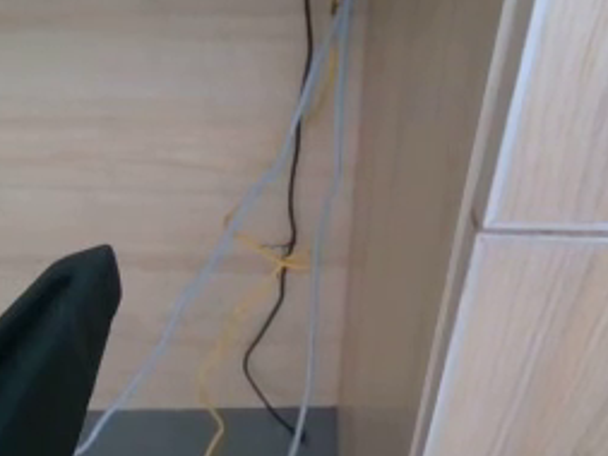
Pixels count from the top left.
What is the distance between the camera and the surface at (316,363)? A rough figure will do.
Roughly 119 cm.

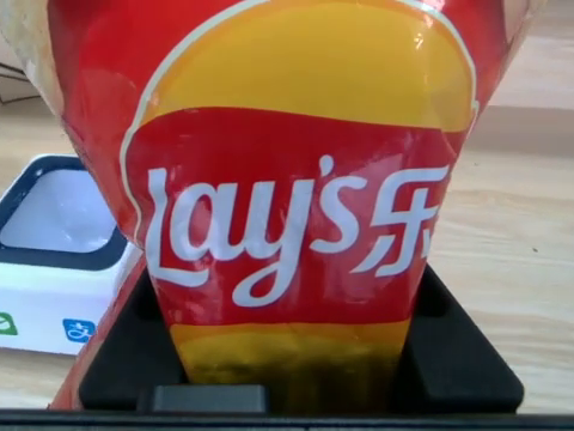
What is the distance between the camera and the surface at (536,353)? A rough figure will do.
Roughly 25 cm.

